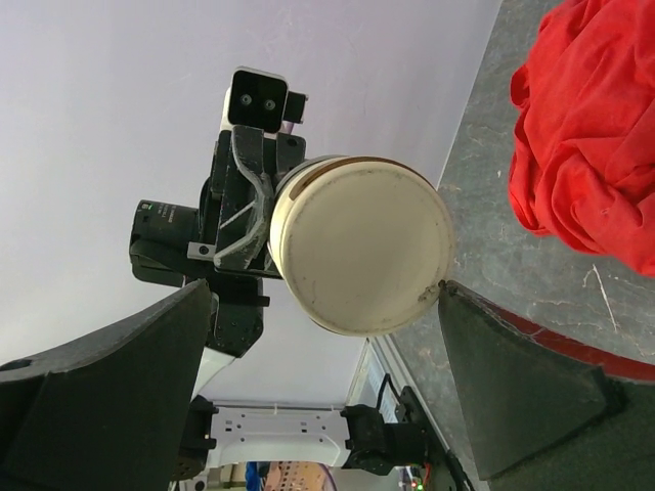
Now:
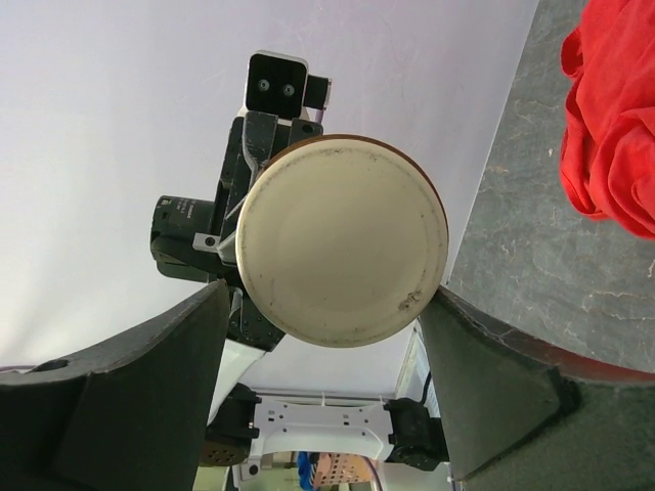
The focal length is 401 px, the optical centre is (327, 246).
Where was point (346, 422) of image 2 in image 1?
[303, 430]
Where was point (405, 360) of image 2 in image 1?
[357, 370]
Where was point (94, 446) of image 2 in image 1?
on the gripper
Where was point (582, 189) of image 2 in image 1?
[528, 208]
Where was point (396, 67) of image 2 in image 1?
[359, 85]
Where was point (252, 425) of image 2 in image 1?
[208, 435]
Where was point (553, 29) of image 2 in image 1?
[502, 63]
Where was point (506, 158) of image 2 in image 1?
[458, 177]
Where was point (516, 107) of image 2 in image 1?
[468, 131]
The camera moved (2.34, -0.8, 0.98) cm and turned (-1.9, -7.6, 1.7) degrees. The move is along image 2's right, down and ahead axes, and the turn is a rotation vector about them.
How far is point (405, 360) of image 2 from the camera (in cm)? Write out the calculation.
In image 1: (357, 370)
Lens distortion: small
With the camera's turn undone = (357, 370) rotated by (1.9, 7.6, -1.7) degrees = (414, 356)
Shift in x = 414 - 405 = 9 px, too small to triangulate
Depth by eye ≈ 92.7 cm
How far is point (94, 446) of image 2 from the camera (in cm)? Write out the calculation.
In image 1: it moves with the camera, so can't triangulate
Depth by eye ≈ 6.4 cm
